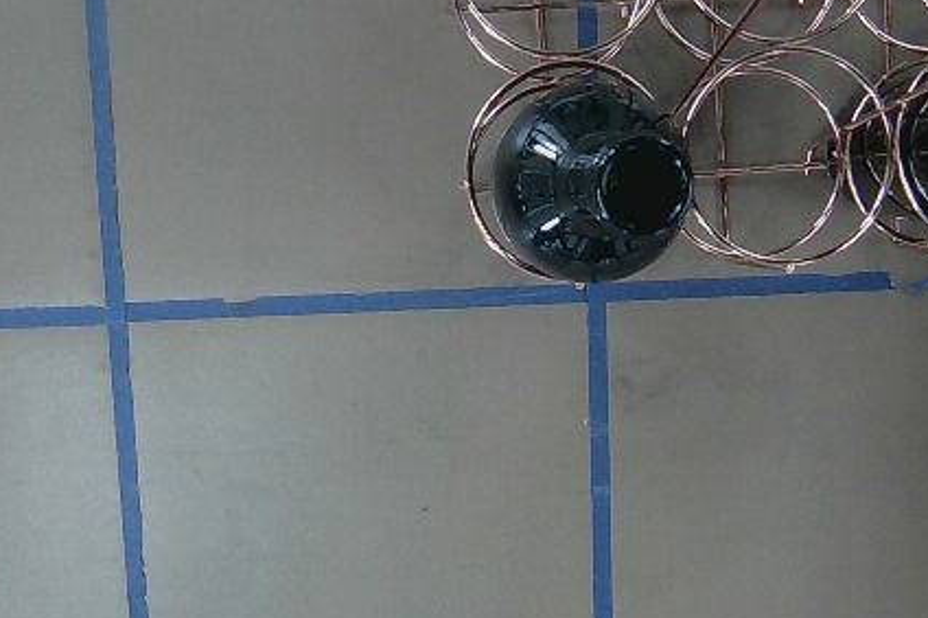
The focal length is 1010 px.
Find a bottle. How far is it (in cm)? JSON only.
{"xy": [592, 174], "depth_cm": 27.0}
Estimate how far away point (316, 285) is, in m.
0.516
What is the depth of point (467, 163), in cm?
47.7
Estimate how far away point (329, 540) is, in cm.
53.0
